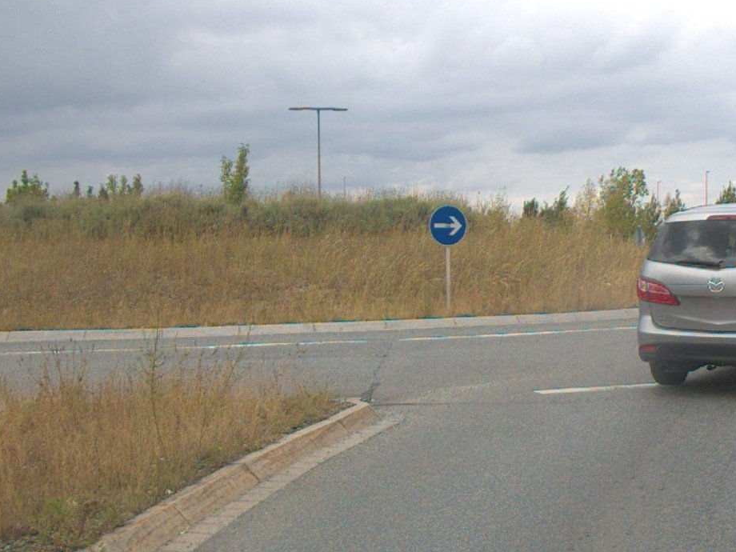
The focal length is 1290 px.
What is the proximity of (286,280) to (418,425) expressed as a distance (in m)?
11.7

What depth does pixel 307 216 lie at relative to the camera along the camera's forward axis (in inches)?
996

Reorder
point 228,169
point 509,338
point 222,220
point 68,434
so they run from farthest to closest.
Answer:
point 228,169 > point 222,220 > point 509,338 > point 68,434

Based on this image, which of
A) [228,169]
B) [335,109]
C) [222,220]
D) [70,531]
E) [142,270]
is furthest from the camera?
[335,109]

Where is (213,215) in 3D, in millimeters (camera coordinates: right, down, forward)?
(-2991, -1120, 25311)

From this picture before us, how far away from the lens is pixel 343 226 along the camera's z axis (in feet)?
83.0

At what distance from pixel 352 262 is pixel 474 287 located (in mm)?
2197

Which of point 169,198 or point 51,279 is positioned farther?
point 169,198

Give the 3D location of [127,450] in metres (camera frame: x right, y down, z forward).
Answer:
(-1.37, 0.95, 7.55)

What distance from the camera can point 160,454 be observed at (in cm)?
736

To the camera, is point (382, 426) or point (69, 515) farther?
point (382, 426)

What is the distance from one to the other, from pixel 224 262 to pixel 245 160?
6.80m

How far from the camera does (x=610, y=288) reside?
67.2 feet

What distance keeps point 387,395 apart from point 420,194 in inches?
659

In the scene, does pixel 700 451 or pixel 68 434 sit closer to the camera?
pixel 68 434

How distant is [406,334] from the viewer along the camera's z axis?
16.9m

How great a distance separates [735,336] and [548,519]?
13.5ft

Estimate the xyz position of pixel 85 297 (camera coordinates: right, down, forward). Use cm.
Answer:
(-439, 30, 2053)

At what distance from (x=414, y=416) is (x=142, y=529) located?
158 inches

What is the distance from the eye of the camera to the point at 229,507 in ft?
23.5

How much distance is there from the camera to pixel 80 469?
729cm

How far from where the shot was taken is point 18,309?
66.8 feet

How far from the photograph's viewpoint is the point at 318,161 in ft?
184
